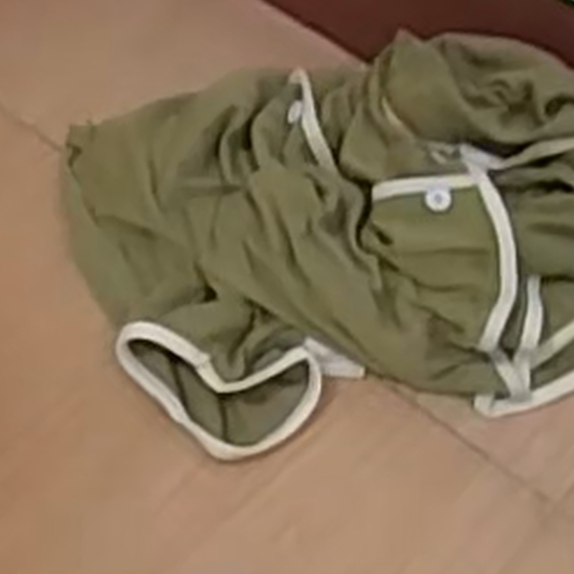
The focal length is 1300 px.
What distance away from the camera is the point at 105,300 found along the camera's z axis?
66.1cm

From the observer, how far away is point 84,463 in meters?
0.61

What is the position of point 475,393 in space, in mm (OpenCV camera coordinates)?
(91, 52, 637)

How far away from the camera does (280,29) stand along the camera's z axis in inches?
31.38

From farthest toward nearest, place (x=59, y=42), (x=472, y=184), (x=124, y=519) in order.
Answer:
1. (x=59, y=42)
2. (x=472, y=184)
3. (x=124, y=519)

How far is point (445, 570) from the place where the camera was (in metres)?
0.58

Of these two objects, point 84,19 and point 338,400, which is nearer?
point 338,400

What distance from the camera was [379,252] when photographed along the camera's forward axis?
25.26 inches

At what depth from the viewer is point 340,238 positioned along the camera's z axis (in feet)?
2.11

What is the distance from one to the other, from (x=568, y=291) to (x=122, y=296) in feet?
0.73

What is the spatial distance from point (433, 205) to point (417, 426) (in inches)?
4.24

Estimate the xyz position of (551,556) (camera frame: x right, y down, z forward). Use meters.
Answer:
(0.119, 0.121, 0.591)

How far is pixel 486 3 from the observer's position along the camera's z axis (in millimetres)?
687

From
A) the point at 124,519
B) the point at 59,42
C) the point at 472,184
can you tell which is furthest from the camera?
the point at 59,42

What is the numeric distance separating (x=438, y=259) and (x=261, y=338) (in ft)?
0.31

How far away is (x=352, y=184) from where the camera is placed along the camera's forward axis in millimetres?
670

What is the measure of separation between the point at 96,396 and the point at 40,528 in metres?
0.07

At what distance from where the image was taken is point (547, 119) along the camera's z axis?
656mm

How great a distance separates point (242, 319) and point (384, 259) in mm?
75

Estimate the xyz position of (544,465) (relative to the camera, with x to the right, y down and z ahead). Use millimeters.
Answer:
(122, 85, 623)

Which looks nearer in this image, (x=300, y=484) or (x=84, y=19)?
(x=300, y=484)

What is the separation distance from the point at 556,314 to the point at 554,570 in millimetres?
131

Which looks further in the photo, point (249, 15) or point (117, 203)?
point (249, 15)
